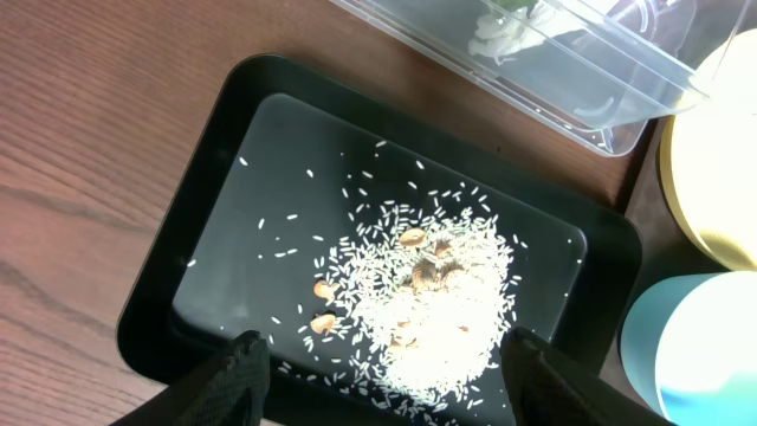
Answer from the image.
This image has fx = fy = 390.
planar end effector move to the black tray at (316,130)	left: 1.6 in / up: 0.5 in
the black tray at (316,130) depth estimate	9.7 in
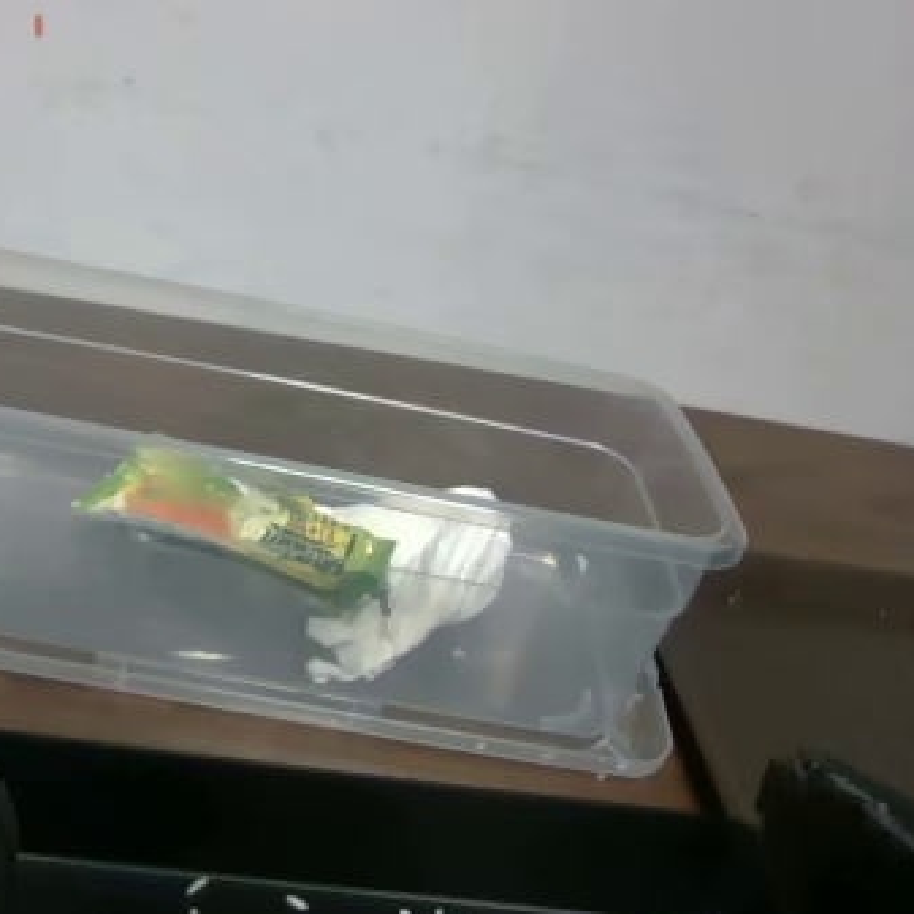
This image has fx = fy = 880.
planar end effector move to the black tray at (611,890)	right: 2.8 in / down: 6.1 in
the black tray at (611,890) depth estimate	10.6 in
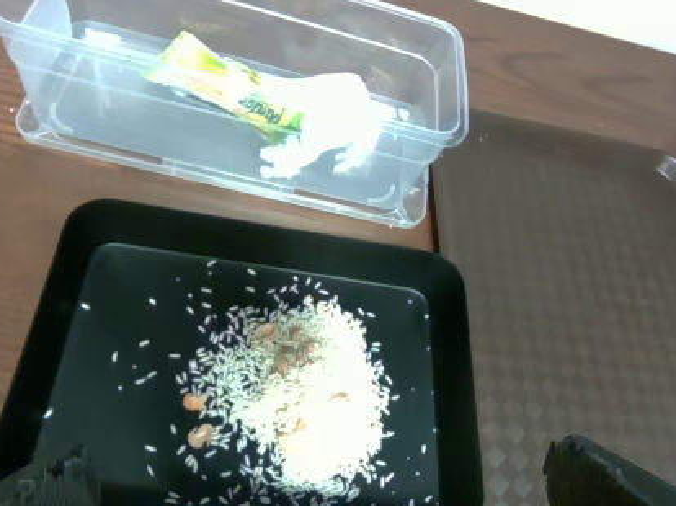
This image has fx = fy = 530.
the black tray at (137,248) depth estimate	14.6 in
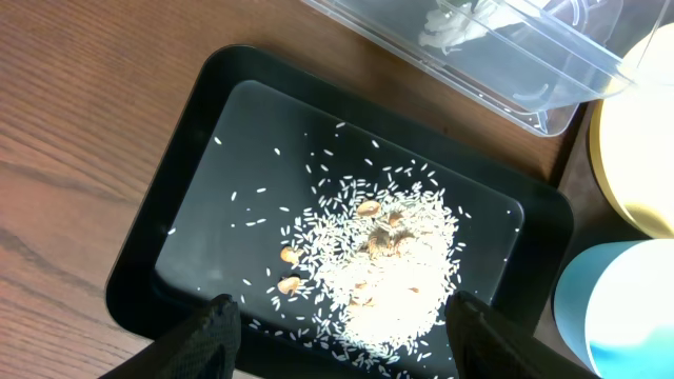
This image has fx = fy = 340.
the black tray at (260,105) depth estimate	9.6 in
